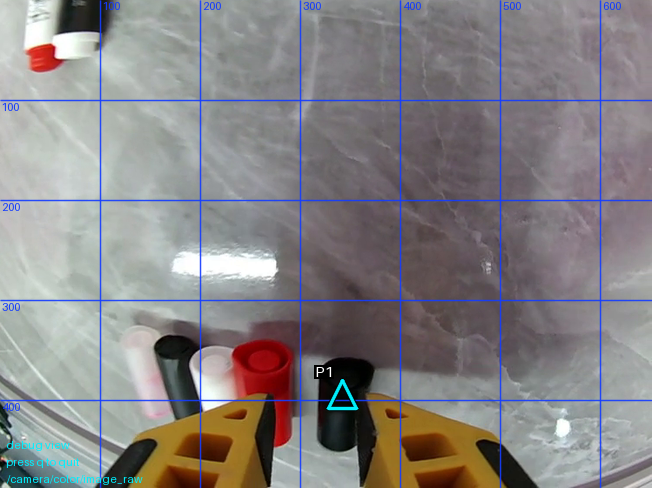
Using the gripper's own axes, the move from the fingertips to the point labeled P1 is 5mm right, 1mm up and 4mm forward.
